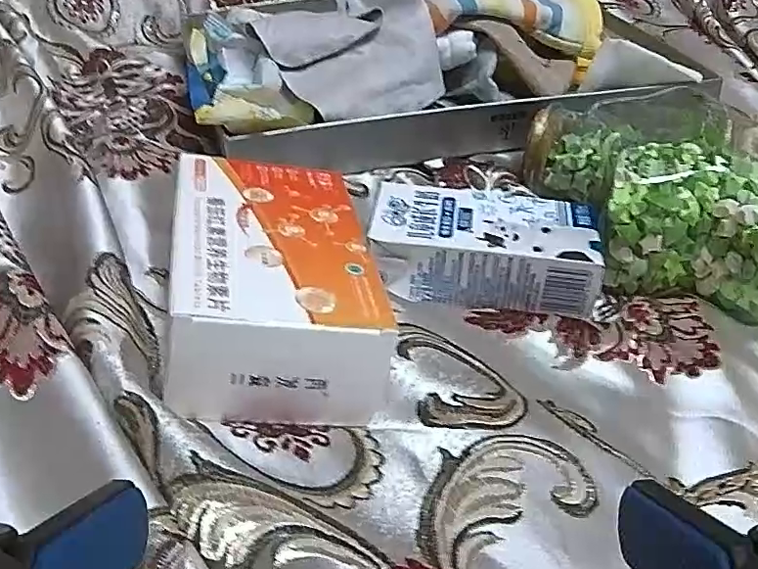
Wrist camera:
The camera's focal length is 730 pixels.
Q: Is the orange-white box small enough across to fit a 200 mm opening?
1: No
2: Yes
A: 2
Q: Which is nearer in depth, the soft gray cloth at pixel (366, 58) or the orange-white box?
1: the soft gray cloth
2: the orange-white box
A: 2
